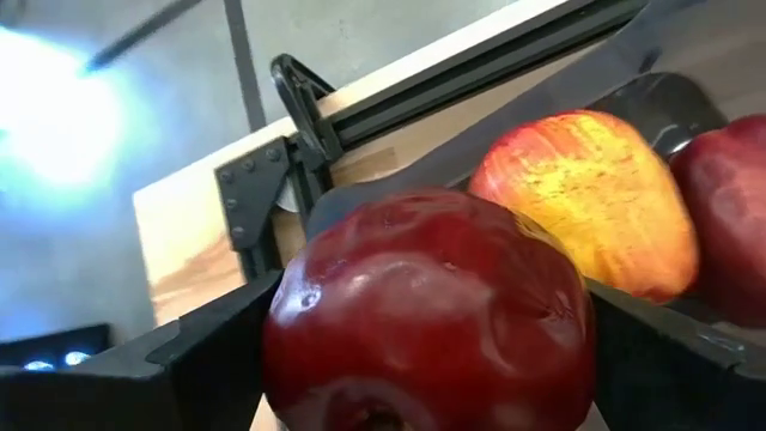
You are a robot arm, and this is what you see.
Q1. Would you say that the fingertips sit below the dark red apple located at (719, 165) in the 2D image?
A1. yes

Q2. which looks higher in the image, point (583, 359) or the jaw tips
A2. the jaw tips

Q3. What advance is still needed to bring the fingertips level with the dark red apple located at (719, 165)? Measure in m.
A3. 0.043 m

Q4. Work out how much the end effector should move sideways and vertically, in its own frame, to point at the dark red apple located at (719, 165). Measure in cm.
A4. 11.2 cm to the right; 2.6 cm up

